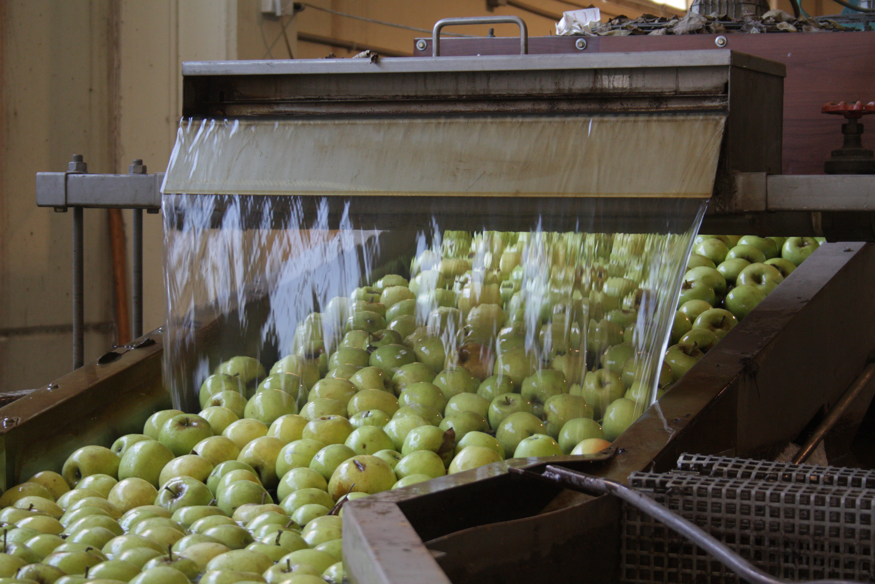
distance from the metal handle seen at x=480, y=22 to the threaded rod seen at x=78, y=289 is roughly 0.9 meters
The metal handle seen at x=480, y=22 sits 1.9 meters from the camera.
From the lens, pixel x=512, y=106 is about 1.9 meters away.
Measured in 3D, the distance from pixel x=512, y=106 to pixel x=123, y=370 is 0.8 meters.
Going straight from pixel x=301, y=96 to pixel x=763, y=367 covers 0.8 meters.
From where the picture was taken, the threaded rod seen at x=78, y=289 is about 2.2 meters away.
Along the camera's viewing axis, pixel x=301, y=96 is 2.0 meters out.
